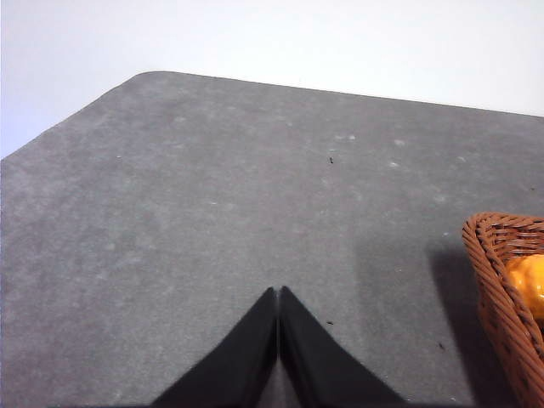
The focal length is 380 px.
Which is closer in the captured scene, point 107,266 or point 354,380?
point 354,380

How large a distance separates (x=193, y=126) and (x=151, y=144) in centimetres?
7.5

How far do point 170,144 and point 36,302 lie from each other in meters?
0.258

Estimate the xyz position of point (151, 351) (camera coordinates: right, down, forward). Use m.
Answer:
(-0.080, 0.091, 0.238)

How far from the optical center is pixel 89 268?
0.291m

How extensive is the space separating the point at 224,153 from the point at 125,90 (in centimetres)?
26.9

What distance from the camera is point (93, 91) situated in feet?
2.551

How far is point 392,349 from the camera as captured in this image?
0.841 feet

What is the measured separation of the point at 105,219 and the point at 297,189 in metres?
0.190

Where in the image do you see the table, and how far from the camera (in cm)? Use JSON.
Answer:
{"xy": [213, 213], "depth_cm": 36.4}

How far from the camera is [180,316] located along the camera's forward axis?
26.1 cm

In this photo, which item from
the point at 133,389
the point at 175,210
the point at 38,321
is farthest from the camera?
the point at 175,210

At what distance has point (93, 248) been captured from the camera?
309 millimetres

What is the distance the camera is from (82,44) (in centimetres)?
72.8

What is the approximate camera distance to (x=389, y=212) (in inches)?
15.61

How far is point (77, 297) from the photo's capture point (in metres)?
0.267

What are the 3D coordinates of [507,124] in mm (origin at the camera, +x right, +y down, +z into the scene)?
(381, -135, 660)
